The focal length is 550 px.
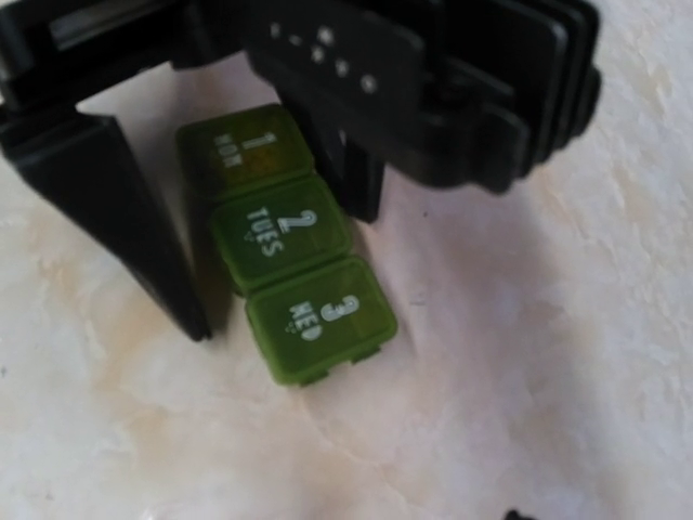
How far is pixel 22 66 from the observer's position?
96 mm

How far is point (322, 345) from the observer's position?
0.154m

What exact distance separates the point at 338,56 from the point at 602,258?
0.199 m

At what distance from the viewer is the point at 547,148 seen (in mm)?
74

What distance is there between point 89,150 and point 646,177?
10.14 inches

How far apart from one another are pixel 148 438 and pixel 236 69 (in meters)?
0.142

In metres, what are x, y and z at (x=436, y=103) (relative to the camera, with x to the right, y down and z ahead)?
(0.011, -0.018, 0.060)

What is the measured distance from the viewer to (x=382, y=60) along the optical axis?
61mm

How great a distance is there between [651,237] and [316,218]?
171 millimetres

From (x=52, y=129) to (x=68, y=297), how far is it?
0.071m

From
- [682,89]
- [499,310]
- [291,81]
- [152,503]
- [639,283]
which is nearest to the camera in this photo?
[291,81]

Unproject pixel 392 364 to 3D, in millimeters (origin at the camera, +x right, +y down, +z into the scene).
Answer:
(17, 35, 184)

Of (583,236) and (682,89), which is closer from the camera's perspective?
(583,236)

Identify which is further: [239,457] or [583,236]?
[583,236]

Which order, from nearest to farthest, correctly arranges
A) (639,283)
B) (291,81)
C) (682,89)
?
(291,81) → (639,283) → (682,89)

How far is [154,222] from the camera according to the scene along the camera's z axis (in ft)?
0.414

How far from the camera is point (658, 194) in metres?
0.256

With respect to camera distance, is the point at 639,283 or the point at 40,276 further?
the point at 639,283

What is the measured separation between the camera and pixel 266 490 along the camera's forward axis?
158mm

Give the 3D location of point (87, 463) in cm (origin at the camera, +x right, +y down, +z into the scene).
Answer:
(-7.4, 5.9, 14.7)

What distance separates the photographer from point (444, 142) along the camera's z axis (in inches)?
2.42

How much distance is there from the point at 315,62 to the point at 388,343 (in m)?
0.129

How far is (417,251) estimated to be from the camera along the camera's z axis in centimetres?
20.3
